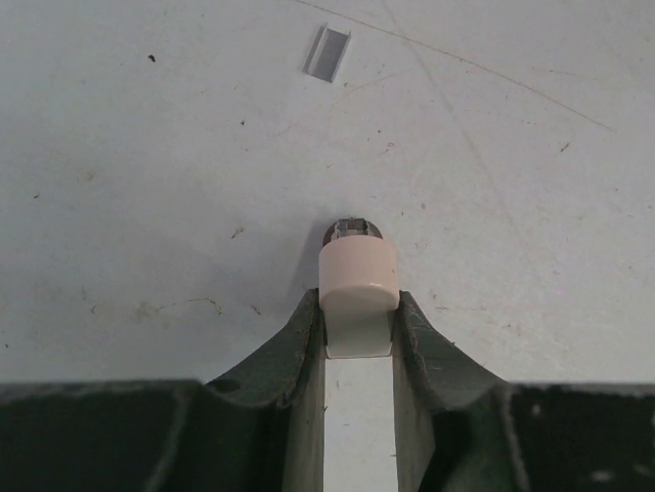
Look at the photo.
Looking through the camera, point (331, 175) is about 212 mm away.
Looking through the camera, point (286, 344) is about 97 mm away.
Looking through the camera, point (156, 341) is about 211 mm away.
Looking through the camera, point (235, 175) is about 215 mm away.
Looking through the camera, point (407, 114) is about 212 mm away.
